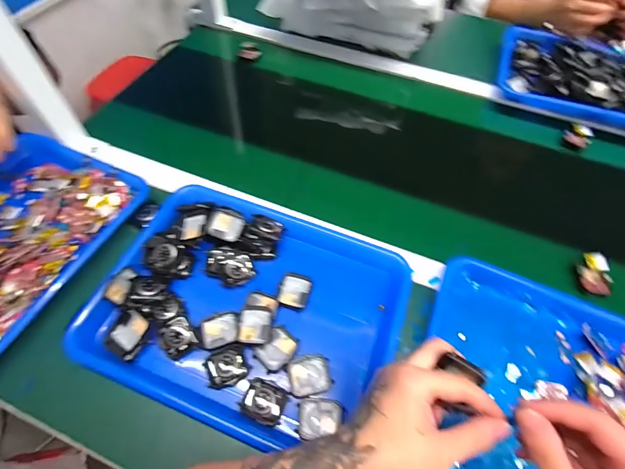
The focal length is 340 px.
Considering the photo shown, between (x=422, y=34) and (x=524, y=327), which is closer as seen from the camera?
(x=524, y=327)

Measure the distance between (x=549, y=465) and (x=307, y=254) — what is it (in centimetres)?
30.1

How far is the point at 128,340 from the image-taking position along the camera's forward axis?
1.195 ft

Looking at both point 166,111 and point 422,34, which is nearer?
point 422,34

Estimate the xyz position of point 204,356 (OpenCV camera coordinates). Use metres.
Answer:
(-0.118, 0.132, 0.371)

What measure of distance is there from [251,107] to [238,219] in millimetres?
726

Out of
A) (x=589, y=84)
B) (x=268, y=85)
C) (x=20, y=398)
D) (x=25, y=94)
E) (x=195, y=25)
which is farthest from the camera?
(x=268, y=85)

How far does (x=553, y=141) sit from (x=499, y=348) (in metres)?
0.41

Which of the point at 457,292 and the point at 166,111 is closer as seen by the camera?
the point at 457,292

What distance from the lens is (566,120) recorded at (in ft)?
1.98

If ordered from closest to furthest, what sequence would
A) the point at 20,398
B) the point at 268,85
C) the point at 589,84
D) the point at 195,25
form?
the point at 20,398 → the point at 589,84 → the point at 195,25 → the point at 268,85

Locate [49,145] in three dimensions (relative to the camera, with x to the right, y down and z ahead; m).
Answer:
(-0.386, -0.131, 0.490)

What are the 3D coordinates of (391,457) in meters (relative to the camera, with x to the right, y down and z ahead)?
(0.054, 0.154, 0.240)

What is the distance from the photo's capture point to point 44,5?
928 mm

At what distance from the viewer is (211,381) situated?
0.36 meters

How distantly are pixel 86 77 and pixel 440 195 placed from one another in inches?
49.96

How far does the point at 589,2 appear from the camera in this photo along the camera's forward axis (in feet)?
2.12

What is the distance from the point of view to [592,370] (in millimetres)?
386

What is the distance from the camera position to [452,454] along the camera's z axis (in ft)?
0.81

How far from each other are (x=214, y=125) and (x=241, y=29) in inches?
9.96

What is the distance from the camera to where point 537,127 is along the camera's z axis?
24.32 inches

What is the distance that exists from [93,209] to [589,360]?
625 mm

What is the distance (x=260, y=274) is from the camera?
0.43 metres
